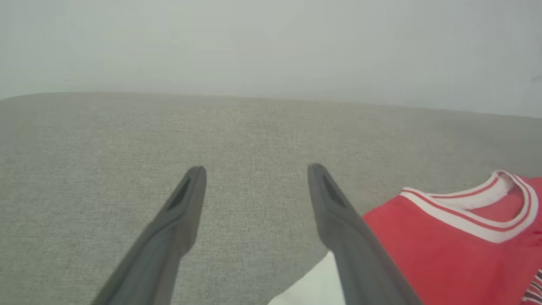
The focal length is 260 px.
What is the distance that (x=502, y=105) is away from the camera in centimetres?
67.4

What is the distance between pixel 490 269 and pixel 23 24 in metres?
0.776

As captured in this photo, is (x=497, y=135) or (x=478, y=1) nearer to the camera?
(x=497, y=135)

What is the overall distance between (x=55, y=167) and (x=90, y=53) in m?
0.373

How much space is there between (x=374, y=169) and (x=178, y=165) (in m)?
0.212

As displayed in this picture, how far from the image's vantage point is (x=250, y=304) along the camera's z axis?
0.568 ft

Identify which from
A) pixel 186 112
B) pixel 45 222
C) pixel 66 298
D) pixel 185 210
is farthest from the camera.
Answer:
pixel 186 112

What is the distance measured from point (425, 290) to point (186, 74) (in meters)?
0.546

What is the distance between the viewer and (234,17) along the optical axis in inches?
19.34

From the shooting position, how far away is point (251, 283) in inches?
7.22

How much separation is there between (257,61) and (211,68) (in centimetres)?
10.0

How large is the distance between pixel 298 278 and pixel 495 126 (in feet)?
1.433

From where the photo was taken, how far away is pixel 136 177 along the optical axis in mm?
249

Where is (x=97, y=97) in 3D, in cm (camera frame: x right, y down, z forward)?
(-26.0, -8.3, 38.1)

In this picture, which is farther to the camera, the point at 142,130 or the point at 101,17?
the point at 101,17

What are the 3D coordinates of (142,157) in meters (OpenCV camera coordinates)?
(-0.136, 0.005, 0.271)

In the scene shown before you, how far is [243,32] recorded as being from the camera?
51.1 cm

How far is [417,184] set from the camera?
27.6cm

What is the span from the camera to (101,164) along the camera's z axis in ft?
0.852

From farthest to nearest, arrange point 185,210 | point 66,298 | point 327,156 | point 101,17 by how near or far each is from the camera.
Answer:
1. point 101,17
2. point 327,156
3. point 66,298
4. point 185,210

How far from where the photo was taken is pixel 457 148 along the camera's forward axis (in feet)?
1.119

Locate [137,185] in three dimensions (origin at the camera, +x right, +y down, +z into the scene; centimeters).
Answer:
(-12.6, 3.1, 24.1)

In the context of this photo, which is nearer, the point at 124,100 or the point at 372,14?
the point at 124,100
